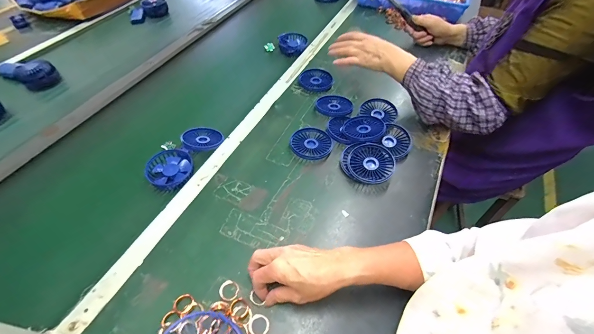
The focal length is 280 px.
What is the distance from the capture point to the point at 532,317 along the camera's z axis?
20.1 cm

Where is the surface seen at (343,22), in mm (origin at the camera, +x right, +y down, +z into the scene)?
(154, -482, 942)

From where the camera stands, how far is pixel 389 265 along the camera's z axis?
1.193 feet

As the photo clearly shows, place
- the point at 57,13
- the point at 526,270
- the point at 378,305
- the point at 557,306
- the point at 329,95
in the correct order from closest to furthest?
1. the point at 557,306
2. the point at 526,270
3. the point at 378,305
4. the point at 329,95
5. the point at 57,13

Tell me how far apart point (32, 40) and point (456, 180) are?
137.7 cm

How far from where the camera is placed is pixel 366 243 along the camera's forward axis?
0.485 m

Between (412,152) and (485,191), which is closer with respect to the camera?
(412,152)

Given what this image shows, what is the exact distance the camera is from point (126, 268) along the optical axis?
1.464 ft

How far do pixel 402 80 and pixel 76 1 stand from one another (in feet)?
3.605

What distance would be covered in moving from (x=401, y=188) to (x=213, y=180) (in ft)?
1.184

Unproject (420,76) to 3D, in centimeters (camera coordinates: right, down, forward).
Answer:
(25.6, -18.8, 58.8)

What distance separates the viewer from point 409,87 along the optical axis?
61.6 cm

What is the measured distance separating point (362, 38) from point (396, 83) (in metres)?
0.128

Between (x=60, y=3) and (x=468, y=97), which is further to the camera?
(x=60, y=3)

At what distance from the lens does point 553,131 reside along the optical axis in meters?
0.604

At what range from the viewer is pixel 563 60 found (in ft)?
1.582

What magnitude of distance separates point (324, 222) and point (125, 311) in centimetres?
32.7

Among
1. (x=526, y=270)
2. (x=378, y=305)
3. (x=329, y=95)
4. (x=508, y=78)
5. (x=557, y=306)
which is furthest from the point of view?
(x=329, y=95)

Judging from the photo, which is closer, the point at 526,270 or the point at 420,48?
the point at 526,270

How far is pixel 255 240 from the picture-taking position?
47.2 cm

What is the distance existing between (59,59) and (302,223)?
1.021m

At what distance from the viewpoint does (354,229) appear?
1.614 feet

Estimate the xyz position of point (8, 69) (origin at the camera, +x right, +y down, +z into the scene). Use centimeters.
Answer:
(-79.3, -26.7, 77.9)
